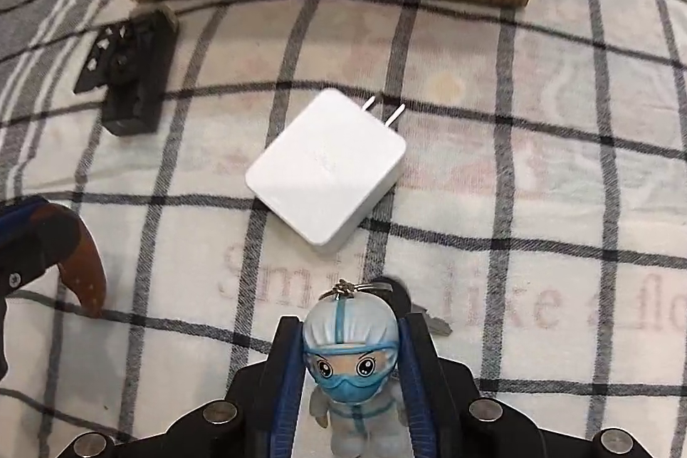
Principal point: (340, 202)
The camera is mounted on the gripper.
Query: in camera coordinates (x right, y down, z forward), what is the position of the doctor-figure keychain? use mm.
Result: 1, 28, 109
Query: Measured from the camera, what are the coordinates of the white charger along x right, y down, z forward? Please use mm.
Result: -9, -16, 165
